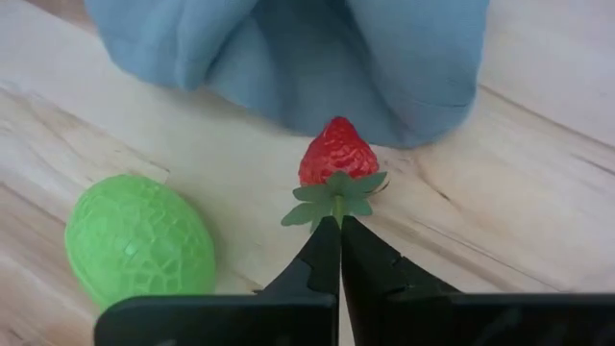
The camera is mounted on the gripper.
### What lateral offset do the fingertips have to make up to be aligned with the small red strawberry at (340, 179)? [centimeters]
0.1 right

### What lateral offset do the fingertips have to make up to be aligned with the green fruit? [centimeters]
7.0 left

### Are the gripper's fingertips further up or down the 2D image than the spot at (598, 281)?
up

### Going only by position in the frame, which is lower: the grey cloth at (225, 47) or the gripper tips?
the gripper tips

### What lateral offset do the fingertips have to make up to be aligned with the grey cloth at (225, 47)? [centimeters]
4.2 left

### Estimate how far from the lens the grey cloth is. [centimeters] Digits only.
11.9

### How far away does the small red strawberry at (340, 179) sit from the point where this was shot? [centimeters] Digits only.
11.3

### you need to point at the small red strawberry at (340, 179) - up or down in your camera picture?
up

